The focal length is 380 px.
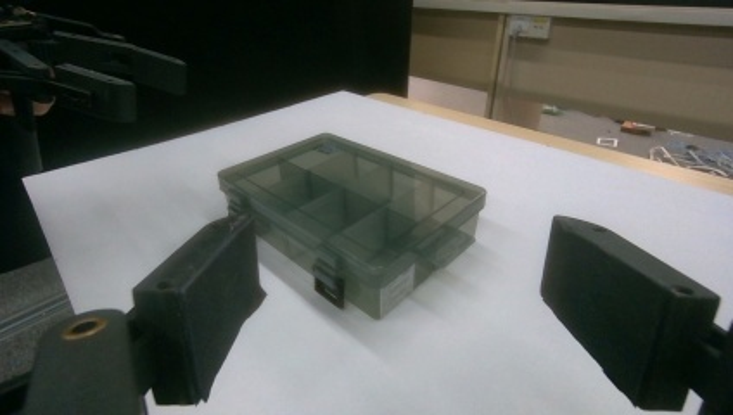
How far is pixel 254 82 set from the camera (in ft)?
3.005

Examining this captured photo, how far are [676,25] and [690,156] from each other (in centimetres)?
96.1

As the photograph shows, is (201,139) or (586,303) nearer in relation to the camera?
(586,303)

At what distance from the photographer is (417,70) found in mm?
1951

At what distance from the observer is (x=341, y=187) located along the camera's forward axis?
318 millimetres

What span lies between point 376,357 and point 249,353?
0.255 ft

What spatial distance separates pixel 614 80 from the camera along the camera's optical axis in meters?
1.405

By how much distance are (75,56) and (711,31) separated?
165.5 centimetres

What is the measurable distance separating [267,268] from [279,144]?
24.5 centimetres

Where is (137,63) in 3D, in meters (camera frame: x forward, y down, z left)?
(0.279, -0.108, 0.171)

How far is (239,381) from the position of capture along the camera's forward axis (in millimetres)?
215

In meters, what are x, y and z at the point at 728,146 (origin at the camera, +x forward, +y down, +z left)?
(1.951, -0.320, -1.893)

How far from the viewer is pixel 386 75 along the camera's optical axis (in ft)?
4.272

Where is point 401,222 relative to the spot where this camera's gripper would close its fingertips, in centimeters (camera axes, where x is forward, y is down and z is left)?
(17.1, 0.5, -1.8)

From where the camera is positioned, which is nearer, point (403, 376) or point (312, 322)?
point (403, 376)

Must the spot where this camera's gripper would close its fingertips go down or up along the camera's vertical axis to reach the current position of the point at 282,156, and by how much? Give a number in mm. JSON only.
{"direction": "up", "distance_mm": 58}

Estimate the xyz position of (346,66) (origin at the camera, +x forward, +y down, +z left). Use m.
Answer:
(1.148, -0.431, 0.058)

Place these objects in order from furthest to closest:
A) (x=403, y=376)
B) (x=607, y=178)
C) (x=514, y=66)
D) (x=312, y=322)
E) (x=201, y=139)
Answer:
(x=514, y=66), (x=201, y=139), (x=607, y=178), (x=312, y=322), (x=403, y=376)

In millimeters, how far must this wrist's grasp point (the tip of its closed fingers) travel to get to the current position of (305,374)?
145

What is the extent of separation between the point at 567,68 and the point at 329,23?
3.297 feet

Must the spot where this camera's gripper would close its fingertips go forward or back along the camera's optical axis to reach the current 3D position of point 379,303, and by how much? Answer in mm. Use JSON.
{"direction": "forward", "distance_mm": 126}

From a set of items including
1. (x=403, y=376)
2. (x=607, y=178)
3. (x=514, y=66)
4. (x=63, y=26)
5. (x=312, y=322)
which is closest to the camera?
(x=403, y=376)

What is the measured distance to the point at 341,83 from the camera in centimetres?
114.7

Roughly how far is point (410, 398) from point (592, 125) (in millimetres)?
2524

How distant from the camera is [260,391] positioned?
209 millimetres

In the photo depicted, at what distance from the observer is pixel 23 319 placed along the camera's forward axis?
1.111 meters

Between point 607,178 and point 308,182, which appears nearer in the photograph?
point 308,182
